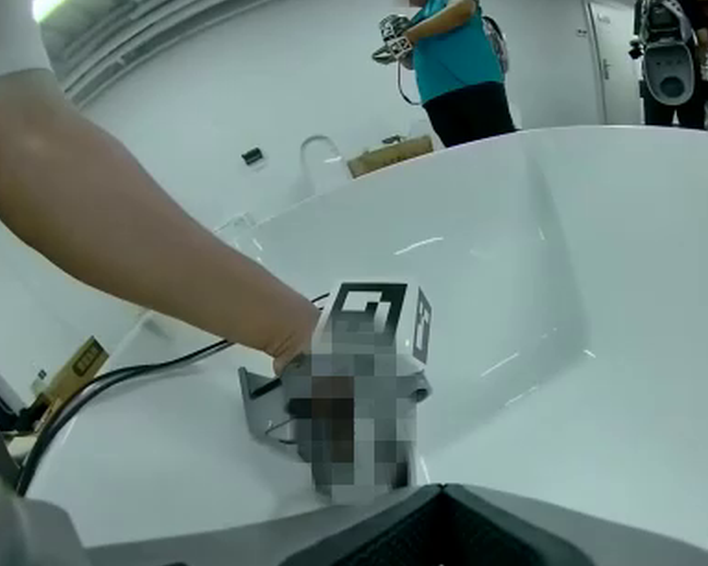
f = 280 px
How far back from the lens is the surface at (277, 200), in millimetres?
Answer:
approx. 2706 millimetres
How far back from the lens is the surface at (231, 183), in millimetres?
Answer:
approx. 2600 millimetres
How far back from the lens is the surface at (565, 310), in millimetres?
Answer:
approx. 475 millimetres
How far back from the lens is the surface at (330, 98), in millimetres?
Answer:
approx. 2483 millimetres
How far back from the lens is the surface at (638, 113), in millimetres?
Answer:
approx. 2618 millimetres
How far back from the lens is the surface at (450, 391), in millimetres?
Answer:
approx. 512 millimetres
